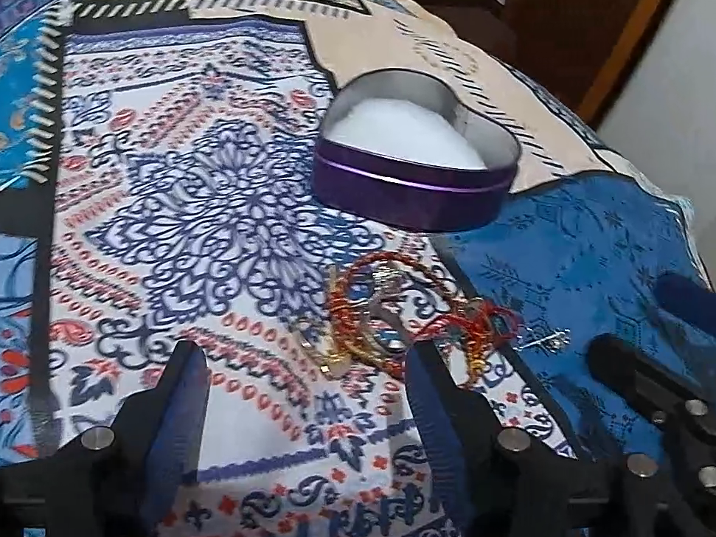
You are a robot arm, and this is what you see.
Input: Can I get the width of the purple heart-shaped box (cm)? Reply in plain English.
Output: Looks like 9.3cm.
Input: Depth estimate for the patterned bedspread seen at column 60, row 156, please. Measure in cm. Reply in plain English.
Output: I'd say 19.9cm.
Input: Estimate the distance between the camera and the purple heart-shaped box. Measure in cm. Reply in plain English.
Output: It's 19.1cm away.
